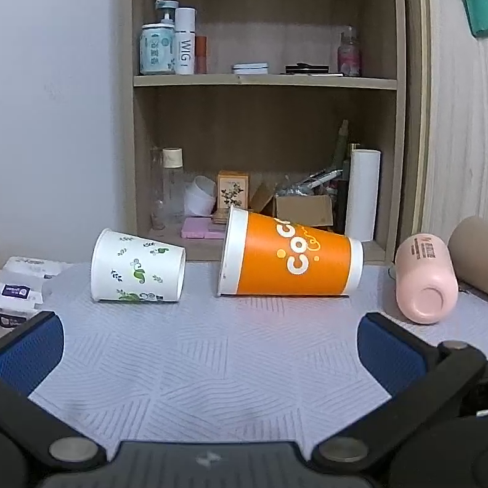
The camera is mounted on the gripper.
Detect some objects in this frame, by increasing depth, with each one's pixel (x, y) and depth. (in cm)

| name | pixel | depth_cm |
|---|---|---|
| pink bottle | [427, 286] | 36.7 |
| white paper cup | [125, 267] | 40.9 |
| orange paper cup | [263, 255] | 41.8 |
| white cylindrical roll | [365, 168] | 82.1 |
| white paper cup | [199, 198] | 97.8 |

